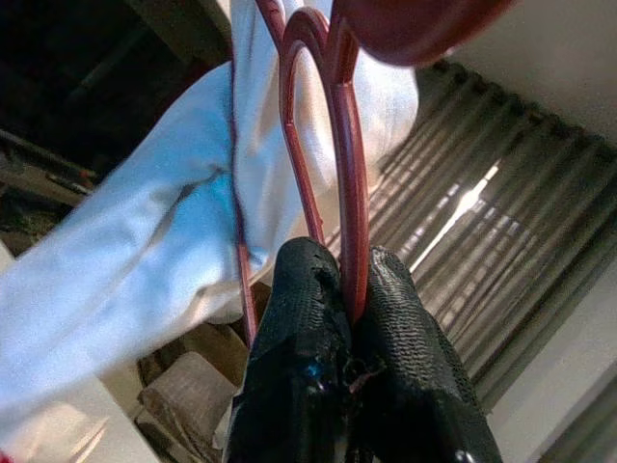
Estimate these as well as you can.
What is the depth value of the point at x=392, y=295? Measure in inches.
2.7 inches from the camera.
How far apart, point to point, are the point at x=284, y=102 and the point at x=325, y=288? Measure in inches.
Roughly 3.7 inches in a straight line.
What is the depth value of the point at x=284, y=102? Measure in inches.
Somewhere near 5.7 inches.
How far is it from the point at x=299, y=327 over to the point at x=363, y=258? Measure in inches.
Around 0.7 inches.
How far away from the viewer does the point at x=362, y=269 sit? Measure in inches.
The camera is 2.8 inches from the point at x=362, y=269.
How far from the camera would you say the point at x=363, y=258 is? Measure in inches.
About 2.8 inches.
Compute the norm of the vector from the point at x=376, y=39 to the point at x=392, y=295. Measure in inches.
Around 1.7 inches.
